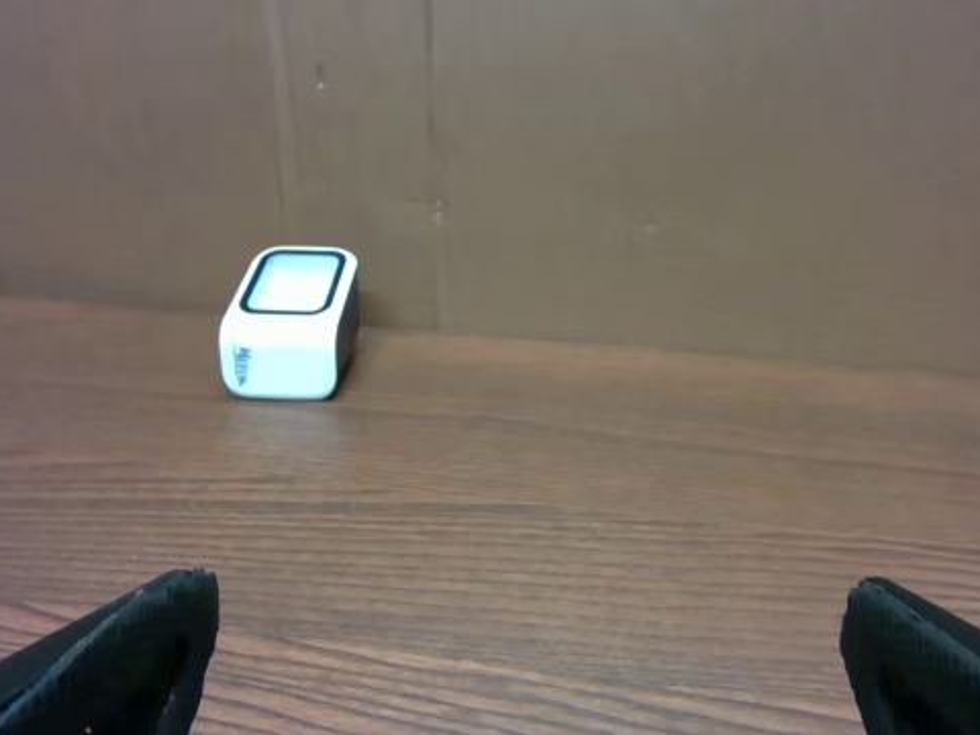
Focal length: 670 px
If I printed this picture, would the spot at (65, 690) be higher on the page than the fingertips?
No.
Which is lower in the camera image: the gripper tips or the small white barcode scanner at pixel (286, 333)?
In the camera image, the gripper tips appear lower than the small white barcode scanner at pixel (286, 333).
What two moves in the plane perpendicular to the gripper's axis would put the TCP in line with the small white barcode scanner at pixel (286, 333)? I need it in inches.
Move 7.2 inches to the left and 4.4 inches down.
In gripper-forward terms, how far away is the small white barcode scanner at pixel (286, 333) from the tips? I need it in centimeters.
38.5 centimeters in the pointing direction.
